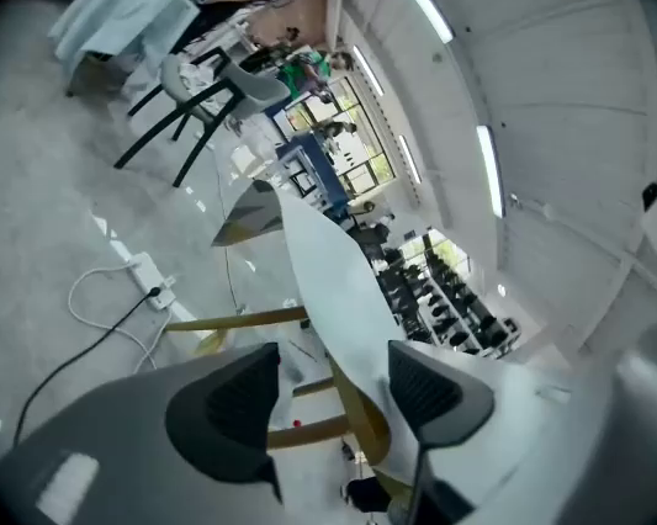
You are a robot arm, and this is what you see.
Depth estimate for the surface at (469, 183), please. 261.2cm
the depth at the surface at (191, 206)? 83.0cm
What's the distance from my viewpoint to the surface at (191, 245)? 74.2cm
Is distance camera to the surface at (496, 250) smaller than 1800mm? no
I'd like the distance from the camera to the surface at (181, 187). 80.1cm
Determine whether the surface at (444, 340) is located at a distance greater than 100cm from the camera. yes
